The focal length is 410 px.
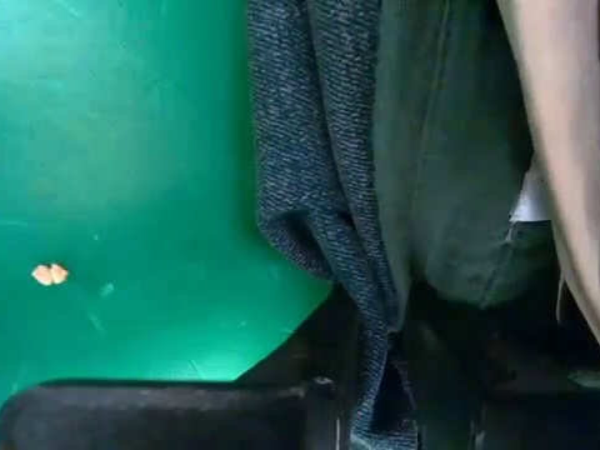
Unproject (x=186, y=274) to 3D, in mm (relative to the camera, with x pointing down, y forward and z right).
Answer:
(11, 93, -25)

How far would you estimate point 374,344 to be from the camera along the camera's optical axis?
9.2cm

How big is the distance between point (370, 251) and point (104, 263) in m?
0.054

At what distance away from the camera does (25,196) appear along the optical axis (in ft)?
0.236

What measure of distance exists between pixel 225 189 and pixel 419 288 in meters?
0.051

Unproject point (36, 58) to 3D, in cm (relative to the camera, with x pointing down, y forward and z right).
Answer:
(-2.8, 7.0, -4.3)

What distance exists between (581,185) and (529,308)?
3.3 centimetres

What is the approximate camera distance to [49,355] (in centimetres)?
7.7

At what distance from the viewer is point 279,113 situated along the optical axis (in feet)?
0.278

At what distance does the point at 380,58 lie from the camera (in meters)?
0.076

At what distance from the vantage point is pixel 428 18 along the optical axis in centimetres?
7.5

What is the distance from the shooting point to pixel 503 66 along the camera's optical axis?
7.6 centimetres

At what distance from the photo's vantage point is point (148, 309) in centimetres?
8.8

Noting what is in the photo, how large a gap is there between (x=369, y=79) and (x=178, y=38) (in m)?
0.040

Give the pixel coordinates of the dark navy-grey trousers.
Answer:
(314, 188)
